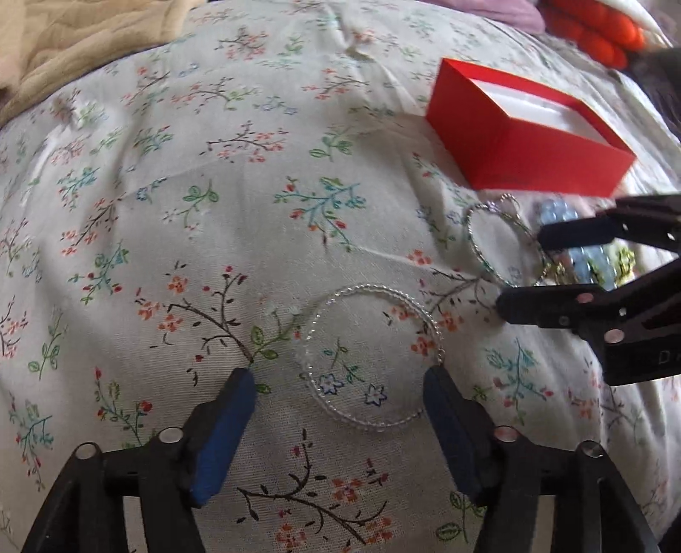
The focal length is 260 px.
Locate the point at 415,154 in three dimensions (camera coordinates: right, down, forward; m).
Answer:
(0.048, -0.085, 0.183)

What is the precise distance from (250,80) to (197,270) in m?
0.19

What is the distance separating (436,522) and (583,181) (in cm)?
26.1

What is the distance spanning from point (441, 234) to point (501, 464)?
4.73 inches

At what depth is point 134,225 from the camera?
0.15m

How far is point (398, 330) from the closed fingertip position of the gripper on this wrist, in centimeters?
2.9

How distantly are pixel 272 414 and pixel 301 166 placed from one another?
0.13m

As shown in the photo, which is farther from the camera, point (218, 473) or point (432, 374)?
point (432, 374)

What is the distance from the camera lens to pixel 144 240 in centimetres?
14.6

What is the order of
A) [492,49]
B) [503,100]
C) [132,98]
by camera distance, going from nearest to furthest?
[503,100] → [132,98] → [492,49]

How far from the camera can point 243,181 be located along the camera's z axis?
16.4 cm

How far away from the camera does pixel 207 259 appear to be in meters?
0.14

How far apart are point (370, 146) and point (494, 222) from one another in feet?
0.30

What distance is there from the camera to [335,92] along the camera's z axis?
0.22 metres

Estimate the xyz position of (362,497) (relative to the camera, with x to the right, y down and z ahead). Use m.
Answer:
(0.008, 0.078, 0.095)

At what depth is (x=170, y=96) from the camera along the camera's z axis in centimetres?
21.7

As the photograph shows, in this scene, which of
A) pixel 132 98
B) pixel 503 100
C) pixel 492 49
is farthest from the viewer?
pixel 492 49

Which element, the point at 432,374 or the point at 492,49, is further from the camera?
the point at 492,49

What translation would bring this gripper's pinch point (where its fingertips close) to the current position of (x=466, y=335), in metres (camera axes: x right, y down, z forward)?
(0.057, -0.012, 0.002)

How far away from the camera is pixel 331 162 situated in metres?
0.17

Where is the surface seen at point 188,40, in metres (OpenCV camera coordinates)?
(-0.178, -0.287, 0.244)

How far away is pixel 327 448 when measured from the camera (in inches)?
4.13

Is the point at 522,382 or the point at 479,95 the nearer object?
the point at 522,382

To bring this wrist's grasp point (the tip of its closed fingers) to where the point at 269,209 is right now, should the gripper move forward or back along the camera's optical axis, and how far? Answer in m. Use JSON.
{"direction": "forward", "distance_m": 0.025}

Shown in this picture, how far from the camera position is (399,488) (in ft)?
0.32

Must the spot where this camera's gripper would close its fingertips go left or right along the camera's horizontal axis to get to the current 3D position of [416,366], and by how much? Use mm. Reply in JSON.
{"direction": "right", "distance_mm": 31}

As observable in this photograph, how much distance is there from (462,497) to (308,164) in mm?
184
